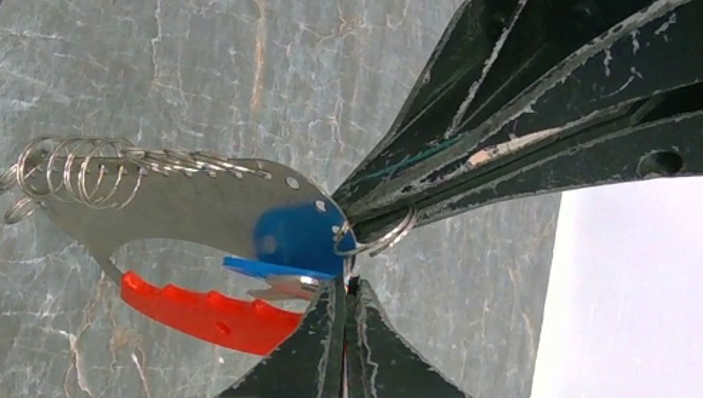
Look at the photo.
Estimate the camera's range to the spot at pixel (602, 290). 0.812 metres.
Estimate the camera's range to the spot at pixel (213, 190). 0.173 metres.
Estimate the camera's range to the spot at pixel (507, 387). 0.726 metres.
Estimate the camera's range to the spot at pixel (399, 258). 0.573 metres.
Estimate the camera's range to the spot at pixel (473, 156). 0.146 metres.
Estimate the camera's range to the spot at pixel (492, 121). 0.143 metres.
